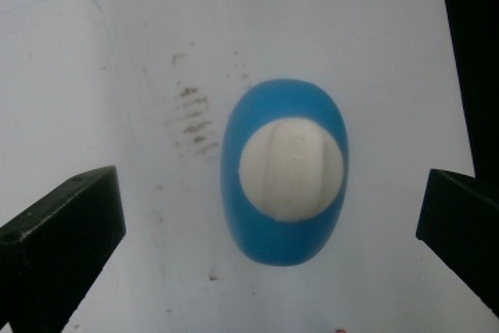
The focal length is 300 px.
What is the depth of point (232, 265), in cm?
29.3
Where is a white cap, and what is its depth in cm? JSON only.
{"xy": [291, 167], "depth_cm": 8.8}
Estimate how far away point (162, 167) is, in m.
0.290
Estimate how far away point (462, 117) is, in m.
0.266
